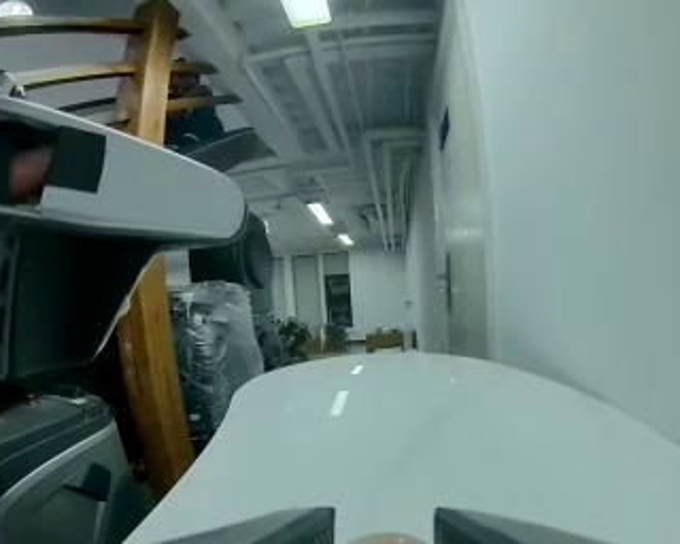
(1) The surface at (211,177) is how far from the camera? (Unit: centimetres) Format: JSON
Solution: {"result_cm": 12.7}
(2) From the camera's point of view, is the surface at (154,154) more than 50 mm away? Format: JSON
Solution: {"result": true}
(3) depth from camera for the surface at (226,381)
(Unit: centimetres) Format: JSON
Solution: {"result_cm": 131.1}
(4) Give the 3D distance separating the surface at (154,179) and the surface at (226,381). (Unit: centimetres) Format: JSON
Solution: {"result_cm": 137.0}
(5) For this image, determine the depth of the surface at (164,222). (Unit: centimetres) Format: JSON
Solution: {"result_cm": 11.3}
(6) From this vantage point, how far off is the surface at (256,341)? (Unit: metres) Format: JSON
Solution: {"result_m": 1.542}
